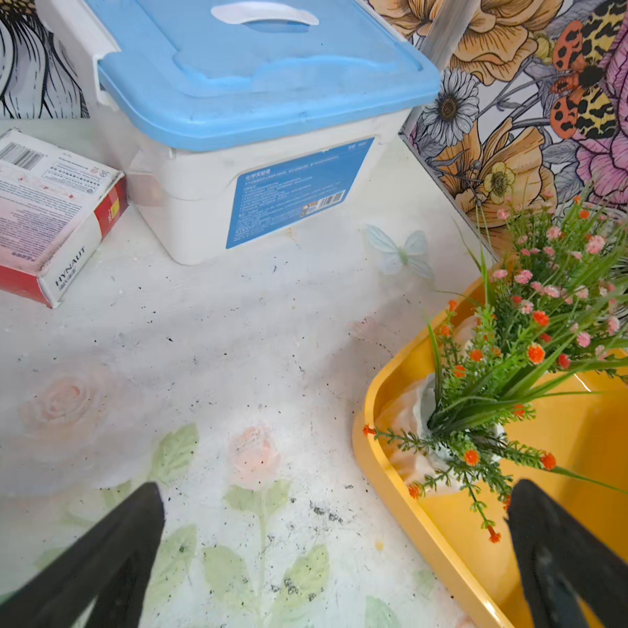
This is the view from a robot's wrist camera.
- Moving a pointer leftward across the image, is the potted gypsophila reached after the blue lid?
- no
- If the hand sits mid-frame, which side of it, left or right, has less room to spare because of the potted gypsophila?
- right
- For 'the gripper does not have the blue lid on its ___ side' to be inaccurate in the camera view, which word goes in the blank, right or left?
- left
